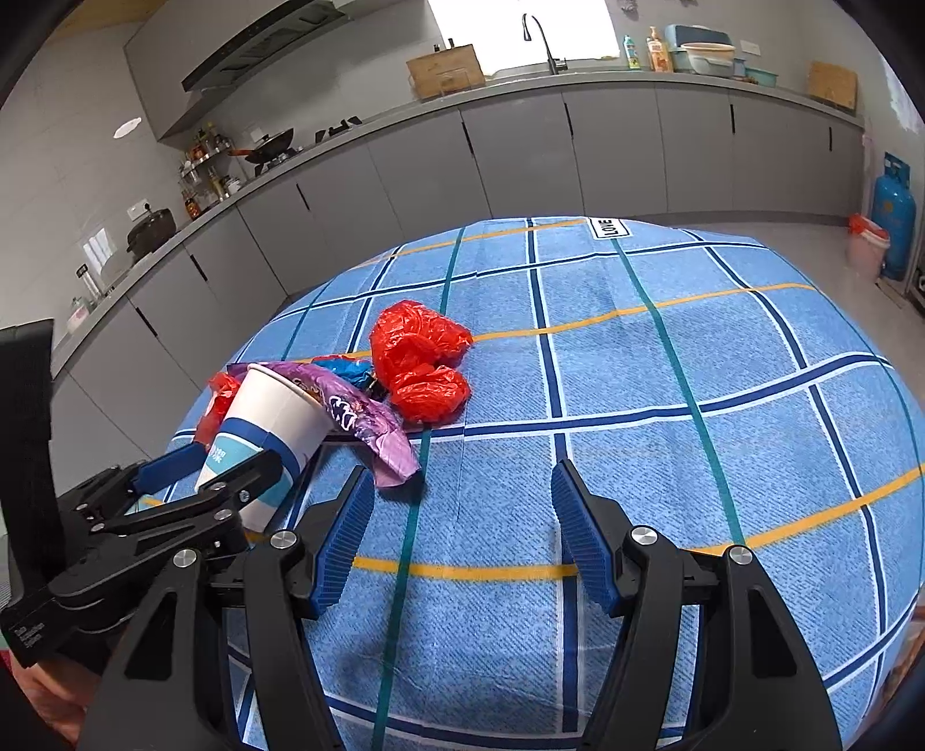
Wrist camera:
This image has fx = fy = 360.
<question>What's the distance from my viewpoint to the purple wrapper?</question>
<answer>17.8 centimeters</answer>
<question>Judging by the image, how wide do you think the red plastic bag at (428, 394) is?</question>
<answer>4.3 centimeters</answer>
